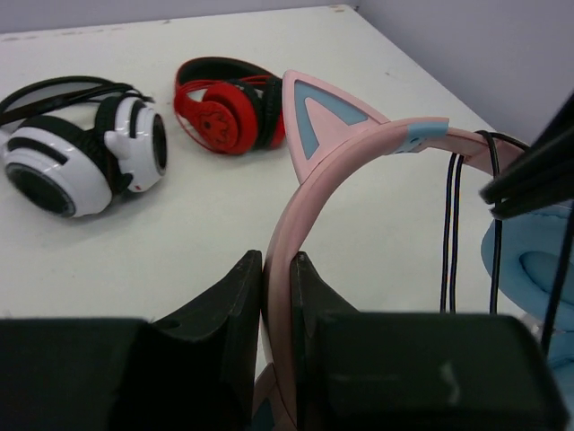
Seen from the camera, the pink headband at <296, 206> lies at a depth of 13.8cm.
The cat ear at <318, 111> and the pink headband at <296, 206> sit about 4.5cm from each other.
Of the cat ear at <318, 111> and point <27, 105>, the one in front from the camera's view is the cat ear at <318, 111>.
In camera coordinates, point <376, 304> has a depth of 38.3cm.
Checking point <95, 44> against point <274, 43>, the one with less depth is point <95, 44>.
